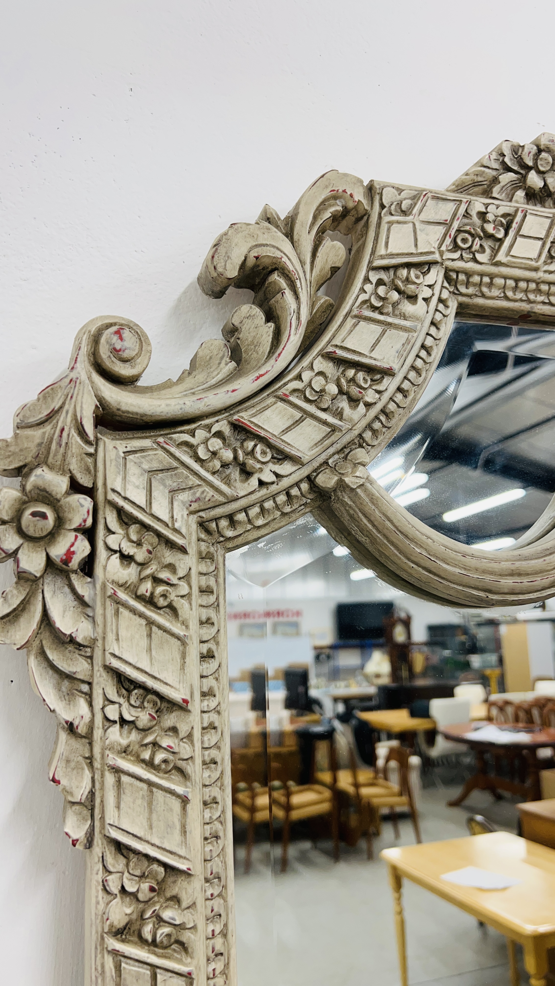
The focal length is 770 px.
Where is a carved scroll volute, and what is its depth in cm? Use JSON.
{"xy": [254, 325], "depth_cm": 83.3}
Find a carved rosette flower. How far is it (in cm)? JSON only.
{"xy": [147, 567], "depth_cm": 76.6}
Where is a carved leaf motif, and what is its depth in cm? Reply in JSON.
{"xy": [59, 691], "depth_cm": 72.7}
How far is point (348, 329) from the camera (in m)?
0.87
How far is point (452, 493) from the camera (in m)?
0.95
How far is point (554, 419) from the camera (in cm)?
103.3
